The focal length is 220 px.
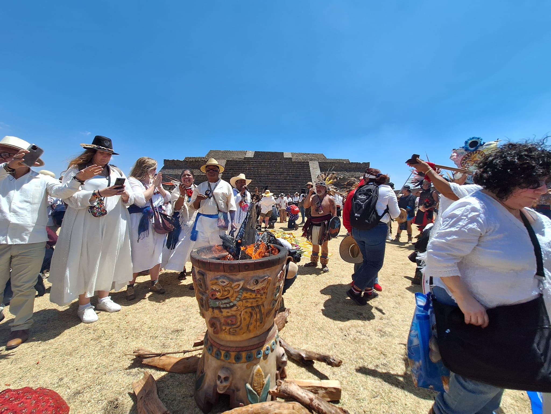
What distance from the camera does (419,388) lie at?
1.72 metres

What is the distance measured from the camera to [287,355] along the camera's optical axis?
1.95 m

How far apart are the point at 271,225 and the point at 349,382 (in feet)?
27.4

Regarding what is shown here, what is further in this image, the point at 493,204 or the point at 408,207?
the point at 408,207

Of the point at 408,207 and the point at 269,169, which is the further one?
the point at 269,169

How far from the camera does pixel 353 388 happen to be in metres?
1.68

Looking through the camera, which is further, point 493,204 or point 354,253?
point 354,253

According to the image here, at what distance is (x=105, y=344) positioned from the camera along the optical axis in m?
2.15

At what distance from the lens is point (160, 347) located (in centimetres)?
214

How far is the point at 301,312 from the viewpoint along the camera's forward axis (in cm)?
279

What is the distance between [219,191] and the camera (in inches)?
132

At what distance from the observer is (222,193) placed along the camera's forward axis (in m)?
3.37

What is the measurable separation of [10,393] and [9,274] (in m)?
1.44

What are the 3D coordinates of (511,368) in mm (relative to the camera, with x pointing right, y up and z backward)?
(1034, -706, -985)

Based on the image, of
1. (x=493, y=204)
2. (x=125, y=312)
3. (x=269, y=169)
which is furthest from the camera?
(x=269, y=169)

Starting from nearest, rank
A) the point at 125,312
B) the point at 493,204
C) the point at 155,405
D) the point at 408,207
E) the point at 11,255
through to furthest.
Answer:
the point at 493,204 → the point at 155,405 → the point at 11,255 → the point at 125,312 → the point at 408,207

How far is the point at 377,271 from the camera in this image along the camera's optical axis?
2934 millimetres

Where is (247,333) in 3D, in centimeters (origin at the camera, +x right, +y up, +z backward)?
(-18, -82, -146)

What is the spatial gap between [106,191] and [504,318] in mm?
3096

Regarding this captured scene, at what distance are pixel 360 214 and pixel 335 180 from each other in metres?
13.8

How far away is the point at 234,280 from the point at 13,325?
2492 mm

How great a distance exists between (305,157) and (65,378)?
31.3m

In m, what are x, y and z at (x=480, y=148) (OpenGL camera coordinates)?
(2.05, 0.59, -2.24)
